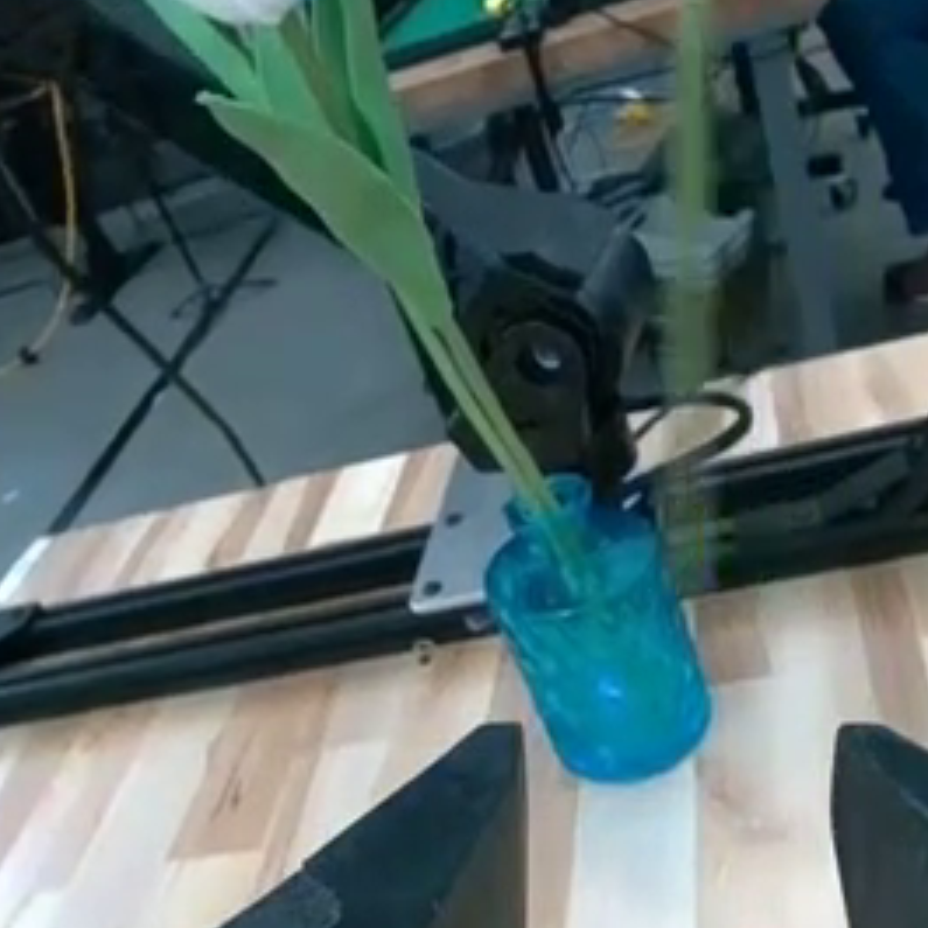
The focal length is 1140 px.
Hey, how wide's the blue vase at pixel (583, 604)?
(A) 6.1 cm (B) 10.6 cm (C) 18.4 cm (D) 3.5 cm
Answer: A
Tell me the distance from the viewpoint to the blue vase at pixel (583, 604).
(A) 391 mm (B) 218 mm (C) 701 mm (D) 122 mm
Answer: A
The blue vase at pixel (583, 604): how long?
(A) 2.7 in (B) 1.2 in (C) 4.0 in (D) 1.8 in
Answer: C
